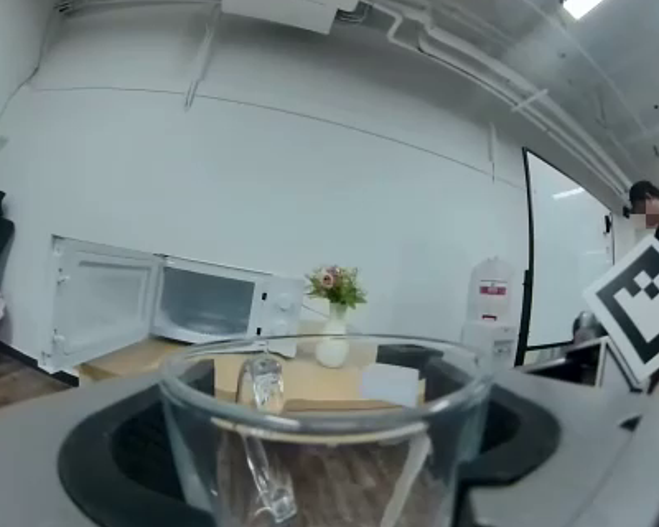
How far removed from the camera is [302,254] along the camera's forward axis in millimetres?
1589

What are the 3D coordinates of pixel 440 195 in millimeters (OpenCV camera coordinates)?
(906, -543, 1876)

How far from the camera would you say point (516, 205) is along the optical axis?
2123 millimetres

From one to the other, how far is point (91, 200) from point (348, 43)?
2.44 metres

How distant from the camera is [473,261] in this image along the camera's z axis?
6.331 ft

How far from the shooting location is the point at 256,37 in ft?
5.10

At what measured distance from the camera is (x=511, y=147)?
7.151ft

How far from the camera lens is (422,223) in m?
1.82

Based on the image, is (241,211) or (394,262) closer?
(241,211)

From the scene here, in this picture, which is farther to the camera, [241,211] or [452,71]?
[452,71]

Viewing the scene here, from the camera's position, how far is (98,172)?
124.4 centimetres

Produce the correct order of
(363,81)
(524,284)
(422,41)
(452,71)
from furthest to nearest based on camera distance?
(452,71) → (363,81) → (422,41) → (524,284)

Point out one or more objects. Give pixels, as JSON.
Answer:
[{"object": "cup", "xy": [318, 485]}]

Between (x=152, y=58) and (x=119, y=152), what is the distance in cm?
87.7

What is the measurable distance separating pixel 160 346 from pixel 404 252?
1573 millimetres

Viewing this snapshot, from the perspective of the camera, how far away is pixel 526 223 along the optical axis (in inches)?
84.77

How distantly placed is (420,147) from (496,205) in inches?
36.65

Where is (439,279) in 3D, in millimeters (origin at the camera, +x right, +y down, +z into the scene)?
(840, 129, 1834)
